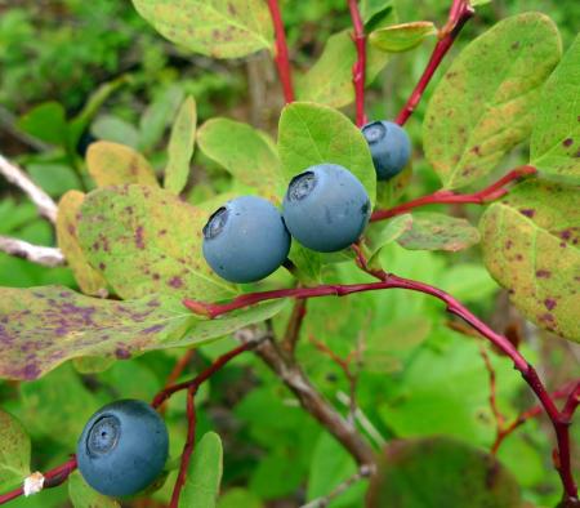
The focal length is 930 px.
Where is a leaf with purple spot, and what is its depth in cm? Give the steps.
Position in the image: (148, 244)
Endpoints: (83, 204), (233, 294)
Size in the image = sqrt((233 - 83)^2 + (294 - 204)^2) = 175 px
True size: about 1.9 cm
Depth = focal length * true size / size in the image = 930 * 1.9 / 175 = 10.1 cm
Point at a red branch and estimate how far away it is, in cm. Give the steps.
Position in the image: (459, 197)
Endpoints: (371, 218), (536, 172)
Size in the image = sqrt((536 - 371)^2 + (218 - 172)^2) = 171 px
True size: about 2.0 cm
Depth = focal length * true size / size in the image = 930 * 2.0 / 171 = 10.9 cm
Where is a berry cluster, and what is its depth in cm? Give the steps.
Position in the image: (302, 214)
Endpoints: (212, 266), (410, 147)
Size in the image = sqrt((410 - 212)^2 + (266 - 147)^2) = 231 px
True size: about 2.2 cm
Depth = focal length * true size / size in the image = 930 * 2.2 / 231 = 8.9 cm
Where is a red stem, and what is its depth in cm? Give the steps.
Position in the image: (450, 307)
Endpoints: (187, 299), (566, 419)
Size in the image = sqrt((566 - 187)^2 + (419 - 299)^2) = 398 px
True size: about 3.9 cm
Depth = focal length * true size / size in the image = 930 * 3.9 / 398 = 9.1 cm
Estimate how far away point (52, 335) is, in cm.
8.6
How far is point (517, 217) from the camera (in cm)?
10.1
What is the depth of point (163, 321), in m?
0.089
